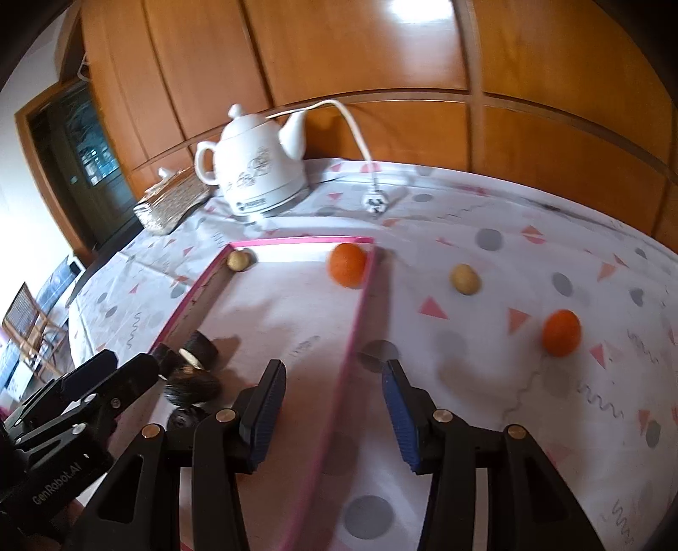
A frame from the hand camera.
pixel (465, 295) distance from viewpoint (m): 0.22
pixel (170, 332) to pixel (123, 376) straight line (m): 0.15
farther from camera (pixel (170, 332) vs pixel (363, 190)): pixel (363, 190)
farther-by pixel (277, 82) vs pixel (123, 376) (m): 0.28
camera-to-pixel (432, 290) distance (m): 0.23
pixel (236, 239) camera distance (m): 0.35
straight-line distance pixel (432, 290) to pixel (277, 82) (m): 0.48
